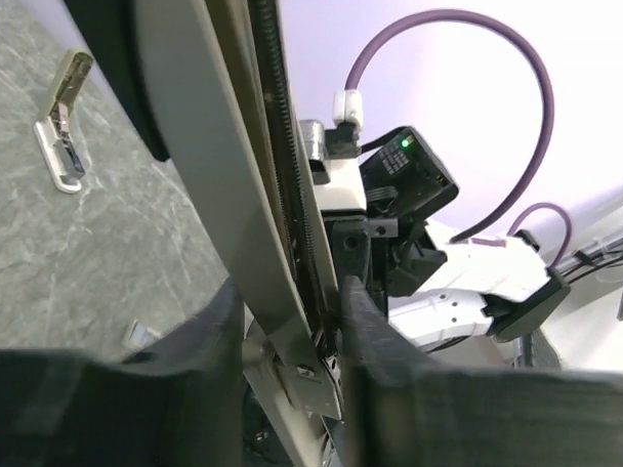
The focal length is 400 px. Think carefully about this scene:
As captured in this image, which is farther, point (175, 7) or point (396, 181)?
point (396, 181)

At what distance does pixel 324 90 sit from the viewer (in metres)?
0.681

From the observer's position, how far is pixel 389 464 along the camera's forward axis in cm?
6.0

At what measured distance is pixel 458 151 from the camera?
0.701 meters

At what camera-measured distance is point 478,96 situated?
0.656 m

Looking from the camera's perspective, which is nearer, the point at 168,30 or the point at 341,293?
the point at 168,30

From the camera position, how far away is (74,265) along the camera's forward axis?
442mm

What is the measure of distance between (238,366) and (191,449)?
0.133 feet

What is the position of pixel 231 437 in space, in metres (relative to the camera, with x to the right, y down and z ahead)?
(-0.020, 0.052, 0.101)

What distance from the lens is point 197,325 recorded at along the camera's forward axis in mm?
95

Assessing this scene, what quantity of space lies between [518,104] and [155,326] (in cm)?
64.7

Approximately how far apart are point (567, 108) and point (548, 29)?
12.9 cm

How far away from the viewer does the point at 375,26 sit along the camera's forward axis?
2.065ft

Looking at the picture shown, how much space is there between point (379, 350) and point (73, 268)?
17.81 inches

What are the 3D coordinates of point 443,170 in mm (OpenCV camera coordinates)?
(95, -45, 288)

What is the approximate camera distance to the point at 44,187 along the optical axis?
46.7cm

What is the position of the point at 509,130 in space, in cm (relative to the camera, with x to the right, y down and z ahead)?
(33.8, -17.5, 67.7)

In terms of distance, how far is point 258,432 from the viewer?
0.514 m

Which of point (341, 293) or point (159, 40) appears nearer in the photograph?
point (159, 40)

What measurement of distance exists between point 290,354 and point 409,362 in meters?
0.067

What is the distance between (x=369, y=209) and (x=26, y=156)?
42.0 centimetres

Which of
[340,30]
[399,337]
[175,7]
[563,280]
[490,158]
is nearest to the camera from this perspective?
[175,7]

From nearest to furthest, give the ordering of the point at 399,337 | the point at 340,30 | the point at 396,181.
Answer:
the point at 399,337 < the point at 396,181 < the point at 340,30
